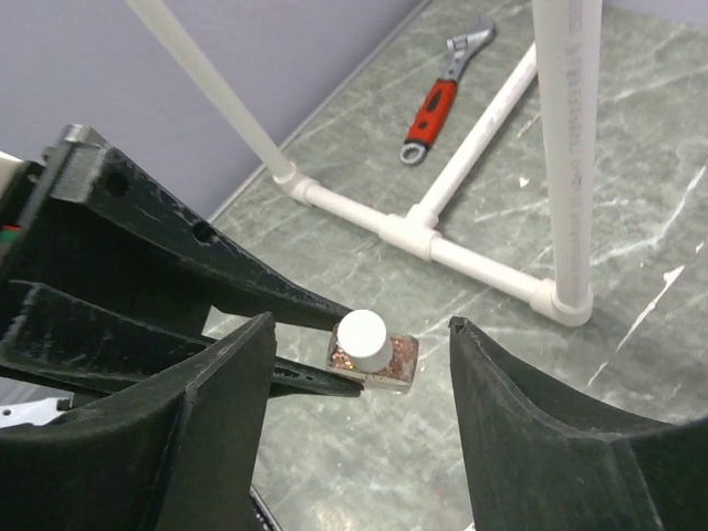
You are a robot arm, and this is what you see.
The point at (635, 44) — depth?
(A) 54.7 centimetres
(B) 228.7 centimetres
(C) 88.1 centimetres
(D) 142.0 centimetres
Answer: A
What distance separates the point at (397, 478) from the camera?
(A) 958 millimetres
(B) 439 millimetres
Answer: B
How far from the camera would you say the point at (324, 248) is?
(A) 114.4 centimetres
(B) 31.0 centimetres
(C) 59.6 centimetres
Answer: C
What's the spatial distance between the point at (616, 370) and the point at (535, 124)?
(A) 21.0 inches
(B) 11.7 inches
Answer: B
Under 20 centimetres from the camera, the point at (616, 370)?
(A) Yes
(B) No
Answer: B
